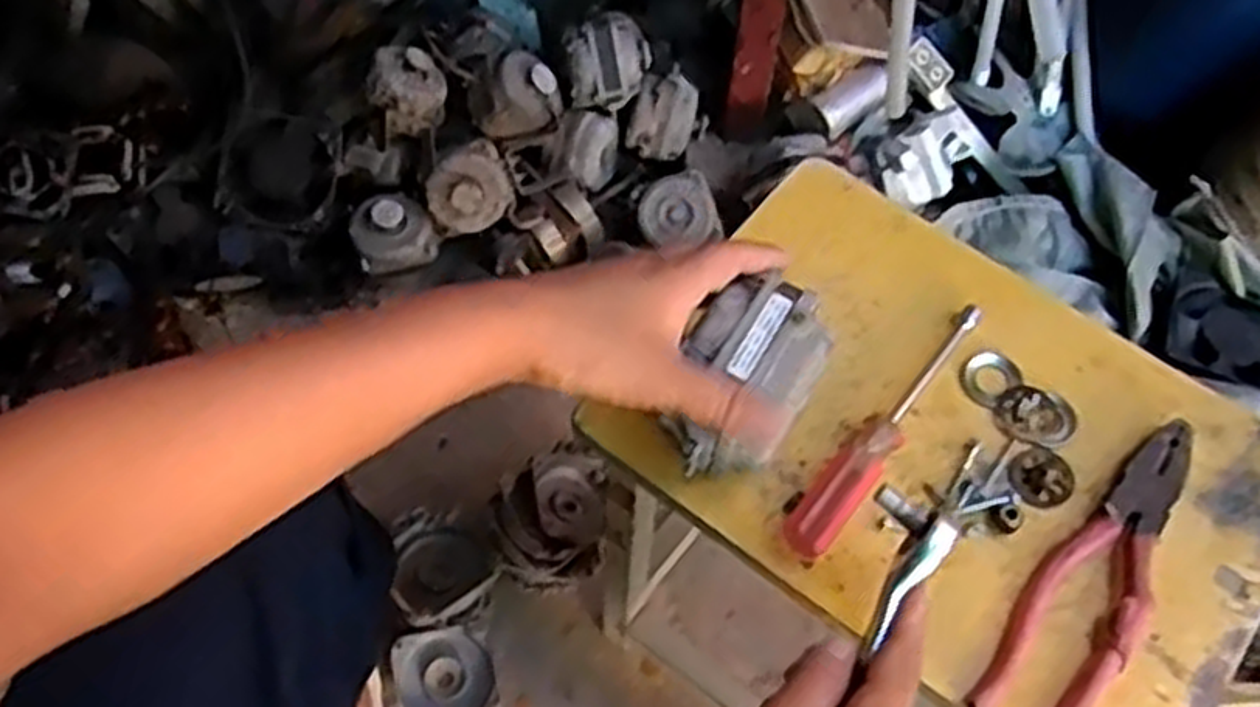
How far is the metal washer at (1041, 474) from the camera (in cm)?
56.9
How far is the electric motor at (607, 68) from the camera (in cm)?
110.0
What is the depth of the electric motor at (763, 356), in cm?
53.1
